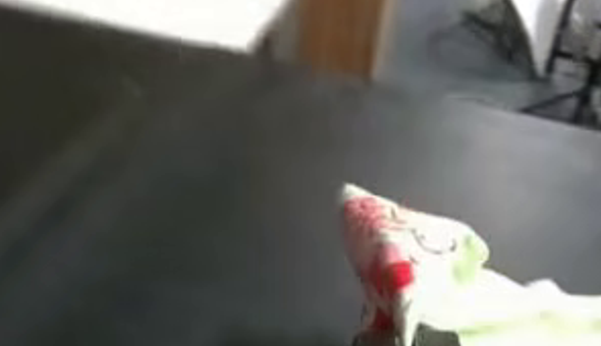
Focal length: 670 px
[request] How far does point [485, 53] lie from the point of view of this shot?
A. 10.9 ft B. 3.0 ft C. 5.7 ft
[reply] A. 10.9 ft
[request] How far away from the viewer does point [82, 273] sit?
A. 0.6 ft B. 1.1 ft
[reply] B. 1.1 ft
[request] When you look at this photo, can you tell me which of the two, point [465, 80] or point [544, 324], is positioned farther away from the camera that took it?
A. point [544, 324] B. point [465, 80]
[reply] B. point [465, 80]
